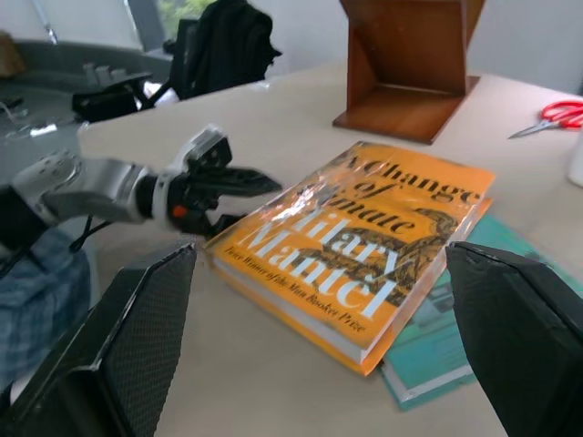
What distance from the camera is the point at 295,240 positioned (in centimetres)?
31.0

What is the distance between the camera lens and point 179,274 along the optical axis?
0.087m

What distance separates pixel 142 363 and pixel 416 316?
0.756ft

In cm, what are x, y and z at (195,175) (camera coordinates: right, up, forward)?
(-8.7, 4.1, 34.2)

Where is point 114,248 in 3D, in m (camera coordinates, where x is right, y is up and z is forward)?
(-0.187, -0.033, 0.388)

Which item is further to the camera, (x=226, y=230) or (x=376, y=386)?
(x=226, y=230)

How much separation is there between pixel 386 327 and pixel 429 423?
6.2 cm

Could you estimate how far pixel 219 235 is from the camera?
33.0cm

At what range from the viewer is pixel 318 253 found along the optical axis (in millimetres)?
294

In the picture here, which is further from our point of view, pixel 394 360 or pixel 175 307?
pixel 394 360

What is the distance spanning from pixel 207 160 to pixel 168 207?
64 millimetres

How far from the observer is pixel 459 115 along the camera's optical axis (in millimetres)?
575

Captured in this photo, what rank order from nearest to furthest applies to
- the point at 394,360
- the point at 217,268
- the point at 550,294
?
the point at 550,294 < the point at 394,360 < the point at 217,268

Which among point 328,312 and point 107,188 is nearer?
point 328,312

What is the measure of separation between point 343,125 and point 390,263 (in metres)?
0.342

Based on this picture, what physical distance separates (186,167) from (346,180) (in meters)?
0.163

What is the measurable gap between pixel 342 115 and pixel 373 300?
0.408 metres

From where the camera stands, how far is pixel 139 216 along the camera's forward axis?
348 millimetres

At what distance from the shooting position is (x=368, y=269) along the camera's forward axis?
27.4cm

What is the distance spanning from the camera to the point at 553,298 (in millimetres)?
66

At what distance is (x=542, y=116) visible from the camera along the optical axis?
541 mm

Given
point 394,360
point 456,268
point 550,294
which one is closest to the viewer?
point 550,294

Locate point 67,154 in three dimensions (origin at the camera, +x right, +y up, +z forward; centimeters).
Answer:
(-21.3, 6.3, 34.7)
